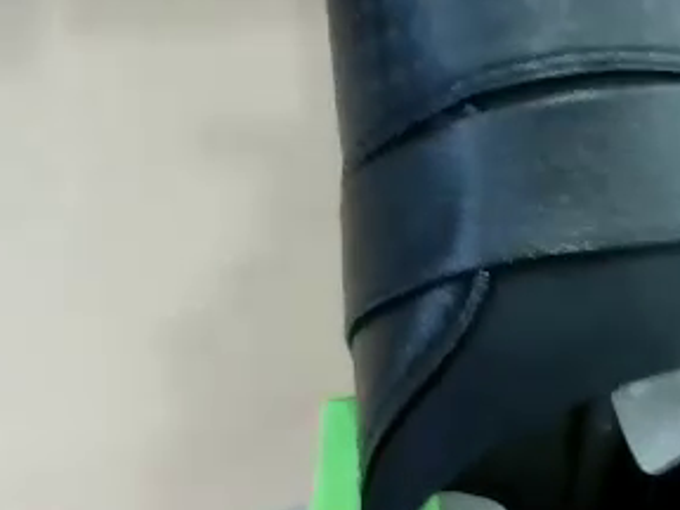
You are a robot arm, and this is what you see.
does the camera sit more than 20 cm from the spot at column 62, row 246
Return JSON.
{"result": true}
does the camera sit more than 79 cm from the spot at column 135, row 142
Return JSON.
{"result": false}
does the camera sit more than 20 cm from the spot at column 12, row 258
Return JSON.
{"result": true}
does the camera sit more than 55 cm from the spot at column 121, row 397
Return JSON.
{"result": false}
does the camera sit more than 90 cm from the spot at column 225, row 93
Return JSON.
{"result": false}
